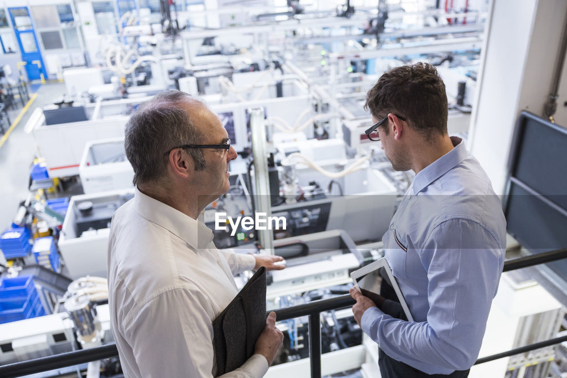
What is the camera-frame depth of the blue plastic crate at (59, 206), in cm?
657.0
